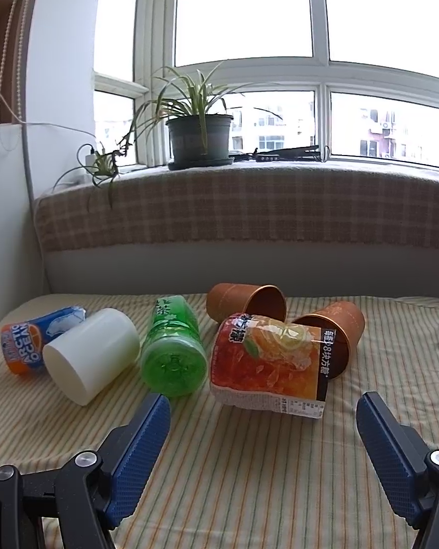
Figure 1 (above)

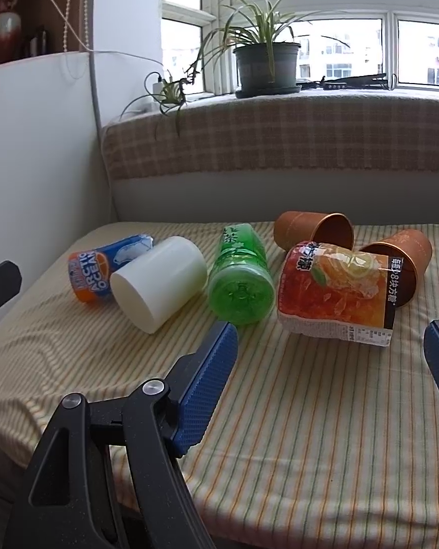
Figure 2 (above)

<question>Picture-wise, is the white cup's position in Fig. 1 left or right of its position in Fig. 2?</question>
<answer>Left.</answer>
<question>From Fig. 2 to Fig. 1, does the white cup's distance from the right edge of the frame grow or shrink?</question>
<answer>Grow.</answer>
